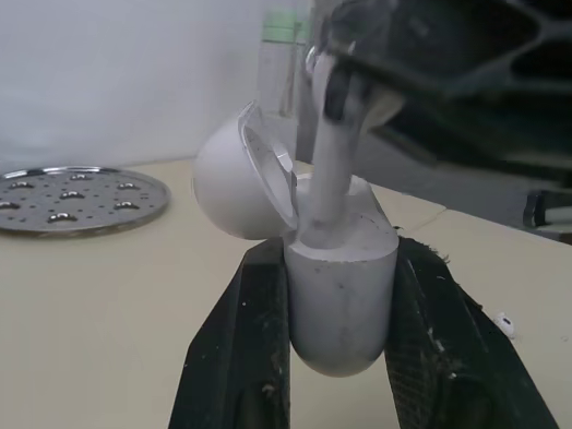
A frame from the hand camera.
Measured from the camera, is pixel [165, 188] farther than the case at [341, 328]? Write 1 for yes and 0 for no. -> 1
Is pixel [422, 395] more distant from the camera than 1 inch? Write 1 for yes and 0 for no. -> 1
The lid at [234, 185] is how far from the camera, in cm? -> 7.2 centimetres.
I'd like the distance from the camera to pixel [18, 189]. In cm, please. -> 48.8 centimetres.
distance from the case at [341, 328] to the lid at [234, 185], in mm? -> 31 millimetres.
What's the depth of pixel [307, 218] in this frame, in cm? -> 7.3 centimetres.
